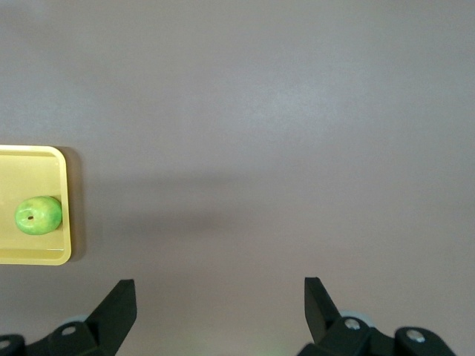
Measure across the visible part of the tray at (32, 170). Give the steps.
Physical span ~ 26.3 cm
Edges: (35, 146), (35, 264)
Span in pixels = 264 - 146 = 118 px
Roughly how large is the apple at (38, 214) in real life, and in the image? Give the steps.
Physical span ~ 7.7 cm
Edges: (38, 196), (38, 234)
Span in pixels = 234 - 196 = 38 px
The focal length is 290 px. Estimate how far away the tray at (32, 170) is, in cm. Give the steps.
Depth = focal length * physical span / span in pixels = 290 * 26.3 / 118 = 64.6 cm
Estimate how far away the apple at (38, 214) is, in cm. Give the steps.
Depth = focal length * physical span / span in pixels = 290 * 7.7 / 38 = 58.8 cm
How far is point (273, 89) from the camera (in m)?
0.59
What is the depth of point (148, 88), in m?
0.60
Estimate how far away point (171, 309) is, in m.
0.68
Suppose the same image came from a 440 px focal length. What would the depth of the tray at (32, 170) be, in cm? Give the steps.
Depth = focal length * physical span / span in pixels = 440 * 26.3 / 118 = 98.1 cm
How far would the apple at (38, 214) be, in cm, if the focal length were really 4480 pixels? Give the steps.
Depth = focal length * physical span / span in pixels = 4480 * 7.7 / 38 = 907.8 cm
